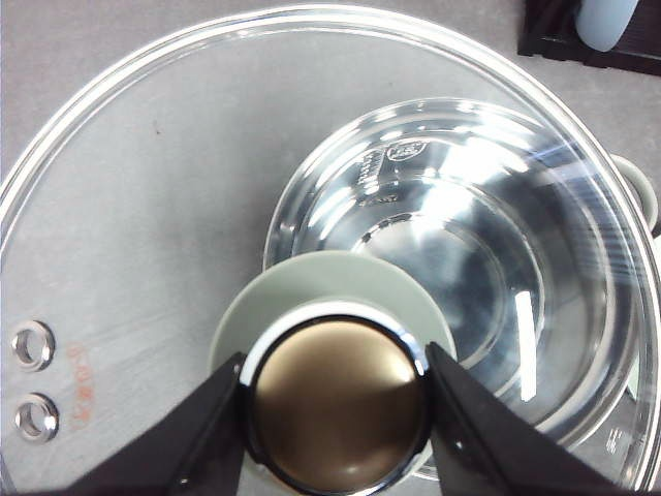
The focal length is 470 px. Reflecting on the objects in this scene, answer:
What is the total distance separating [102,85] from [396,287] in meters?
0.11

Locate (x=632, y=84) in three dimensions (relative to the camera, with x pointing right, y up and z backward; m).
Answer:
(0.304, 0.172, -0.496)

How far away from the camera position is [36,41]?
1.587 feet

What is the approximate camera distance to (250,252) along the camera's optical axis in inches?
17.15

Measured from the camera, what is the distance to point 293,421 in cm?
10.2

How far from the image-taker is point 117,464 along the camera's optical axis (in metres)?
0.07

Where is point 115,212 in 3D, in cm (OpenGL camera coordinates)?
(-21.4, 3.3, -44.1)

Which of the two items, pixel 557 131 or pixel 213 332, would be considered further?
pixel 213 332

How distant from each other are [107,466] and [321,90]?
450 mm

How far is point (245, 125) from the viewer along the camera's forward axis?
46.7cm

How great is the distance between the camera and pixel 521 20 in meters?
0.51

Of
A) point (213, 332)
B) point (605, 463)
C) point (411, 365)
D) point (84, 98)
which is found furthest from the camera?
point (213, 332)

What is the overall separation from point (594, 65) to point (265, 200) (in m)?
0.37

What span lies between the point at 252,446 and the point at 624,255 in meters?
0.14

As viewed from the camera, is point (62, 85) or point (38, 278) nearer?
point (38, 278)

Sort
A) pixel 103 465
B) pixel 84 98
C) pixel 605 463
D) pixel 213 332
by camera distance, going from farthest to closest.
pixel 213 332
pixel 605 463
pixel 84 98
pixel 103 465

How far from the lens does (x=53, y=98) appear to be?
468 mm

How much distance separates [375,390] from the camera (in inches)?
4.05

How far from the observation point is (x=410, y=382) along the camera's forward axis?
0.10 m

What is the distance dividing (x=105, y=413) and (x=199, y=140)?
0.855 ft

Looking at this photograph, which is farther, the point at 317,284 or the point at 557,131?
the point at 557,131

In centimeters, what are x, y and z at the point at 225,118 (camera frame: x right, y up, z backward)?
(-11.8, 12.8, -46.8)

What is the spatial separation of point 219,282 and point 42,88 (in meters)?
0.27
